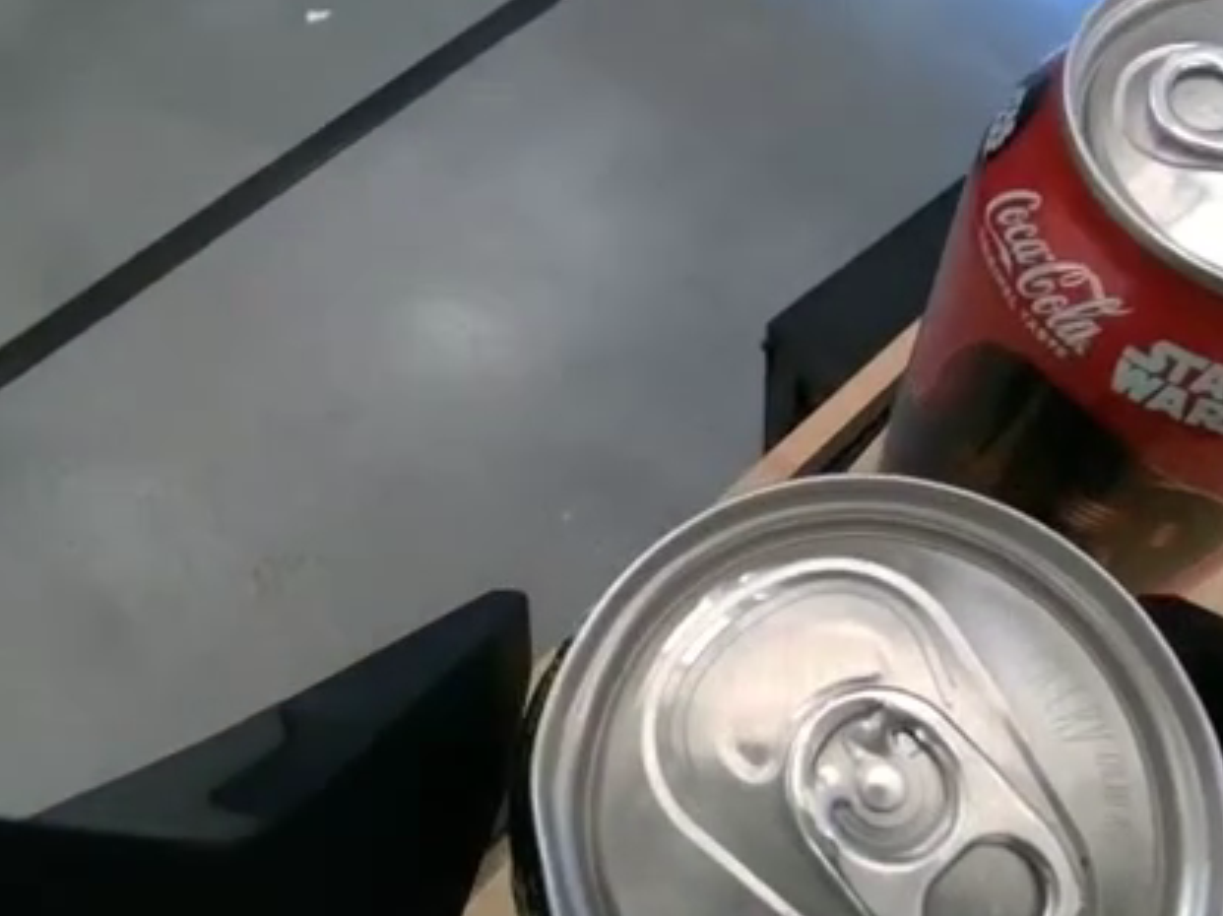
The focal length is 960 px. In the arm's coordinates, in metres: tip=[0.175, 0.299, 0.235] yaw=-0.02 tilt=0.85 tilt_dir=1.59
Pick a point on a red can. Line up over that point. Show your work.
Red can: pixel (1209, 264)
Going straight down, the gripper lands at: (800, 646)
Error right in the image ≈ 0.042 m
Error up in the image ≈ 0.030 m
Image right, in the arm's axes = (cos(yaw), sin(yaw)) = (cos(-0.02), sin(-0.02)) = (1.000, -0.020)
Image up, in the arm's axes = (-sin(yaw), cos(yaw)) = (0.020, 1.000)
Move = error right × image right + error up × image up = 0.042 × (1.000, -0.020) + 0.030 × (0.020, 1.000) = (0.043, 0.029) m
New position = tip + move = (0.175, 0.299) + (0.043, 0.029) = (0.218, 0.328) m
Length of the move = √(0.043² + 0.029²) = 0.052 m
Lined up to begin with (within 0.02 m)? 0.052 ≥ 0.02, so no
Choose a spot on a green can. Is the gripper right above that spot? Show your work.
Green can: pixel (881, 737)
Going straight down, the gripper lands at: (800, 646)
Error right in the image ≈ 0.004 m
Error up in the image ≈ -0.019 m
Image right, in the arm's axes = (cos(yaw), sin(yaw)) = (cos(-0.02), sin(-0.02)) = (1.000, -0.020)
Image up, in the arm's axes = (-sin(yaw), cos(yaw)) = (0.020, 1.000)
Move = error right × image right + error up × image up = 0.004 × (1.000, -0.020) + (-0.019) × (0.020, 1.000) = (0.004, -0.019) m
New position = tip + move = (0.175, 0.299) + (0.004, -0.019) = (0.179, 0.280) m
Length of the move = √(0.004² + (-0.019)²) = 0.019 m
Lined up (within 0.02 m)? 0.019 < 0.02, so yes
